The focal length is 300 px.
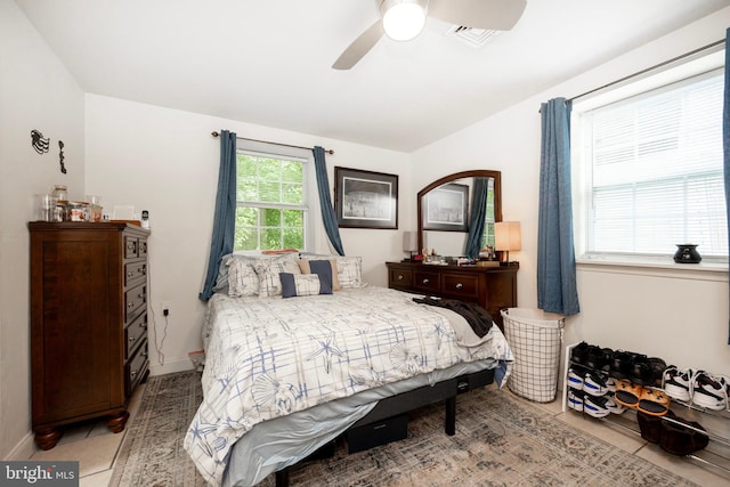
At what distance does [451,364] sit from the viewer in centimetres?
183

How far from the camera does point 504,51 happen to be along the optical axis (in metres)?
2.12

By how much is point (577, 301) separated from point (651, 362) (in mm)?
570

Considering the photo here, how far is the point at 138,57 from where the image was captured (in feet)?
7.13

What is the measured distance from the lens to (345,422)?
1.51m

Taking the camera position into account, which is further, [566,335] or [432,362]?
[566,335]

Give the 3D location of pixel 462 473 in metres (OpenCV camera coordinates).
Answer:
(0.51, 1.20, 1.58)

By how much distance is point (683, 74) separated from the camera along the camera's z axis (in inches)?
78.1

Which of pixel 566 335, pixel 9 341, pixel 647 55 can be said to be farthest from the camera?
pixel 566 335

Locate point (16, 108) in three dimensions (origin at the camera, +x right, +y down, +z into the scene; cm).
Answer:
(-192, -74, 167)

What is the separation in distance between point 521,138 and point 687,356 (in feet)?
6.65

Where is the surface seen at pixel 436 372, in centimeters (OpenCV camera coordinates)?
(42, 77, 180)

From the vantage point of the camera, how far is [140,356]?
239cm

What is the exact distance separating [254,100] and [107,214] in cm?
165

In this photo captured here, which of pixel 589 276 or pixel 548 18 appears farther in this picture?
pixel 589 276

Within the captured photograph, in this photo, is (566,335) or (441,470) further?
(566,335)

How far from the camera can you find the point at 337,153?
3859mm

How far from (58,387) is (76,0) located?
220cm

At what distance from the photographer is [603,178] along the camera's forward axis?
2.44 meters

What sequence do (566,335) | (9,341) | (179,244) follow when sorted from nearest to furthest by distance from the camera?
(9,341), (566,335), (179,244)

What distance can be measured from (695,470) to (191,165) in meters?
4.28

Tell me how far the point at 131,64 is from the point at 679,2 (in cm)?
355

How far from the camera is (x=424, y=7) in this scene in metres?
1.36
